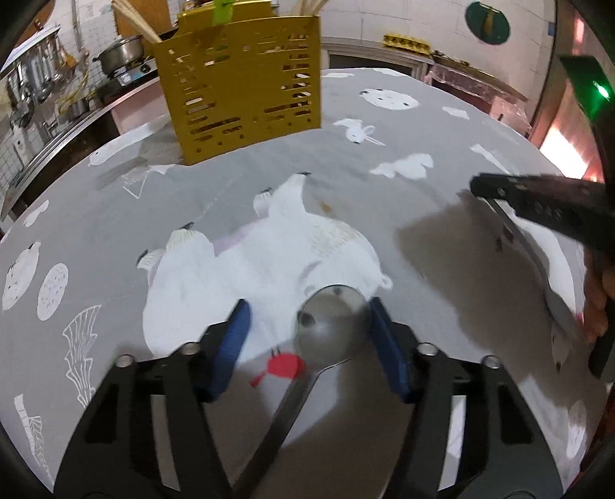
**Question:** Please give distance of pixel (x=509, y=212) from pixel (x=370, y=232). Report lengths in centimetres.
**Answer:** 14.5 centimeters

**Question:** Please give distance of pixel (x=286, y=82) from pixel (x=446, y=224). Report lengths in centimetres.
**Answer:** 19.1 centimeters

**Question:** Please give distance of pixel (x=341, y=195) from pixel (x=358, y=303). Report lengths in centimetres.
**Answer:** 8.4 centimeters

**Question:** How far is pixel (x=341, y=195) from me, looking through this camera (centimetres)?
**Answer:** 17.3 centimeters

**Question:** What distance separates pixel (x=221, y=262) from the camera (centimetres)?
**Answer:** 14.0 centimeters

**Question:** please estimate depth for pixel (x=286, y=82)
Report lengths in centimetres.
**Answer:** 18.9 centimeters

